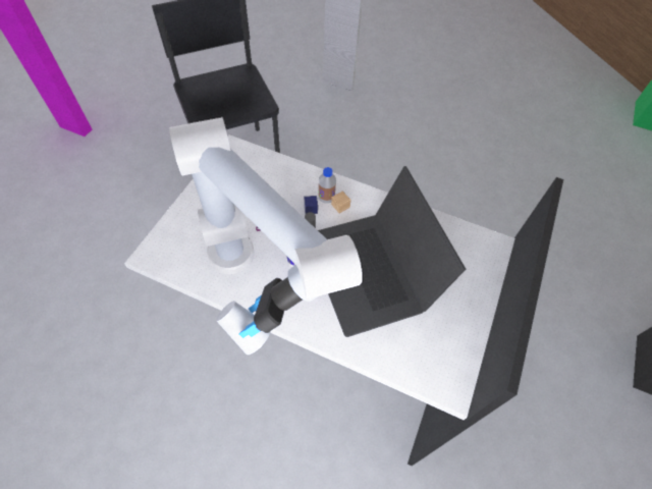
Query: Depth reading at the cup near (237, 323)? I need it in meters. Round it. Number only.
Result: 1.0
Query: Say the depth of the spot at (19, 371). I need it in meters. Round it. Number only.
Result: 2.0
Query: From where this photo was taken, how far away is the laptop near (395, 261)? I need it in meters. Round it. Number only.
Result: 1.4
Query: I'm wondering how far the cup near (237, 323) is from the spot at (367, 383). I need it in meters. Round it. Number only.
Result: 1.2
Query: What is the range offset of the spot at (139, 435) behind the block near (340, 202)? I need it in meters. Round it. Number only.
Result: 0.4
Query: How far does the bottle near (326, 185) lie from the point of view of this shot? I need it in meters. Round it. Number only.
Result: 1.4
